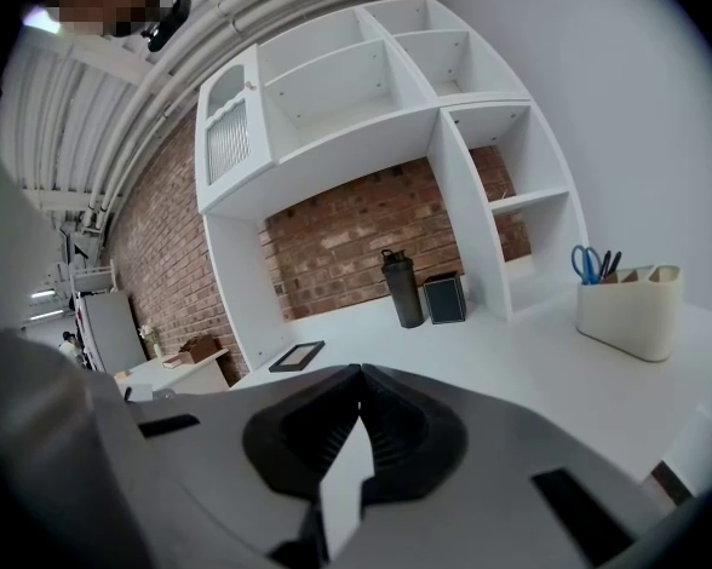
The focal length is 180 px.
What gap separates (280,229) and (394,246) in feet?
1.556

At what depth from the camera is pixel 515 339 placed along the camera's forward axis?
26.3cm

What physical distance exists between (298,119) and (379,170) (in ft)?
1.232

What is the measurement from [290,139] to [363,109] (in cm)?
30.6

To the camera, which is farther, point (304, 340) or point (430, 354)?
point (304, 340)

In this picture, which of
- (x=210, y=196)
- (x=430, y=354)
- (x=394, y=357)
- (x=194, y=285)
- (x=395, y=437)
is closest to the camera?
(x=395, y=437)

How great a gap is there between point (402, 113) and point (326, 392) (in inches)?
19.15

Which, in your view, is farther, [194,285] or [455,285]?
[194,285]

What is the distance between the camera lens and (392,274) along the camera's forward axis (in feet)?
1.563

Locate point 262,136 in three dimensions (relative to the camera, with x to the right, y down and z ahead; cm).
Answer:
(-23.6, -36.5, 34.6)

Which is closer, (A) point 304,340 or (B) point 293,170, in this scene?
(B) point 293,170

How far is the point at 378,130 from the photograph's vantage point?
33.9cm

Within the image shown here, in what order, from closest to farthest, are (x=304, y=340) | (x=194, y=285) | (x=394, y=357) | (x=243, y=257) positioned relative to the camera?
(x=394, y=357) → (x=243, y=257) → (x=304, y=340) → (x=194, y=285)

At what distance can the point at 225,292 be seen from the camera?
0.469m

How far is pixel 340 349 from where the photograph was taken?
1.623ft

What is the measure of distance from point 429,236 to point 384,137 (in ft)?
1.185

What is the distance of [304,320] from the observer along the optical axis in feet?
2.247

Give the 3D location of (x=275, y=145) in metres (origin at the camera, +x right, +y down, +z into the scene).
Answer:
(-0.204, -0.344, 0.367)

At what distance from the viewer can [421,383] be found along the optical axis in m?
0.081

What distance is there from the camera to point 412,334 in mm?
450

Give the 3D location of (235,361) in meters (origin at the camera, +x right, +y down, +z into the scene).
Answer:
(-0.692, 0.448, 0.911)

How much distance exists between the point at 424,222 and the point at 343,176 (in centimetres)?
32.0

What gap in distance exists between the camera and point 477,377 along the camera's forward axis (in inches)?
8.98
